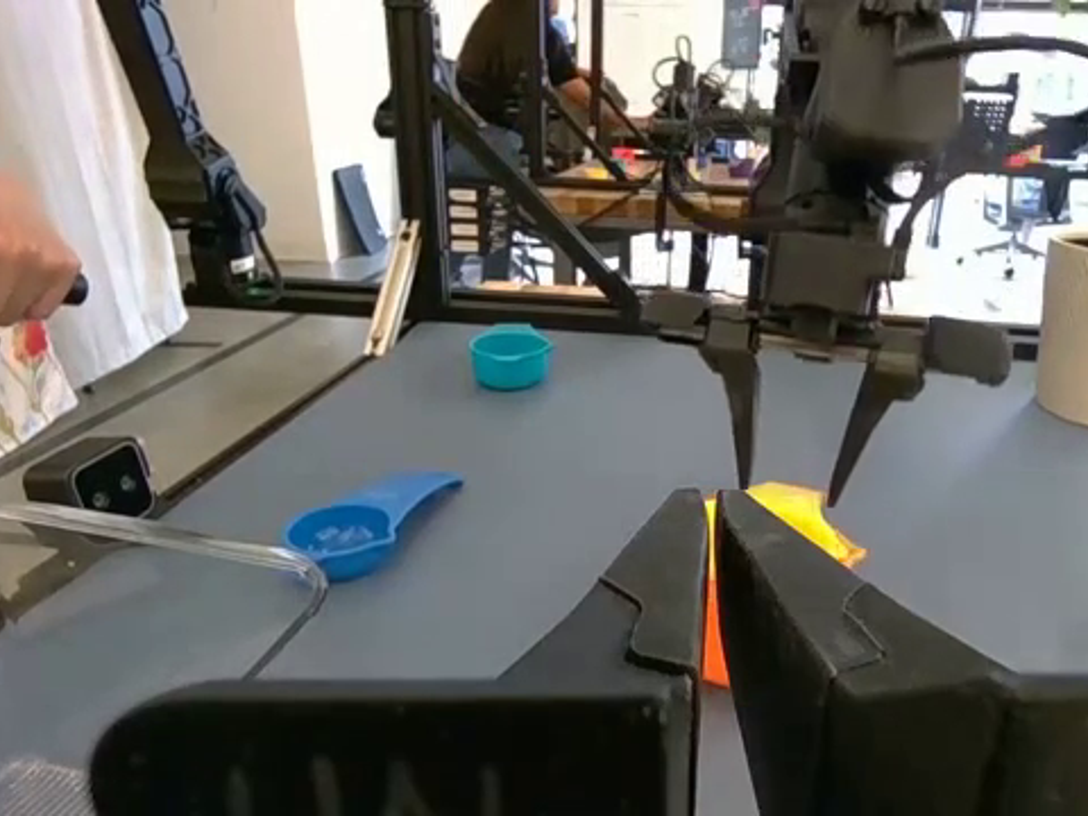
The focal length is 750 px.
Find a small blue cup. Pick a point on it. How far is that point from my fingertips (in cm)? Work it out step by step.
Where the fingertips would meet: pixel (729, 546), depth ≈ 10.9 cm
Small blue cup: pixel (508, 347), depth ≈ 66.1 cm
Ahead = object depth − fingertip depth = 66.1 − 10.9 = 55.2 cm
Right of the fingertips ≈ -14.1 cm
Down from the fingertips ≈ -8.1 cm
Total distance = √(ahead² + right² + down²) = √(55.2² + (-14.1)² + (-8.1)²) = 57.5 cm
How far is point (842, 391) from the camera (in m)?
0.662
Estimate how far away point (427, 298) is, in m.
0.790
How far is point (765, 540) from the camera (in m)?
0.088
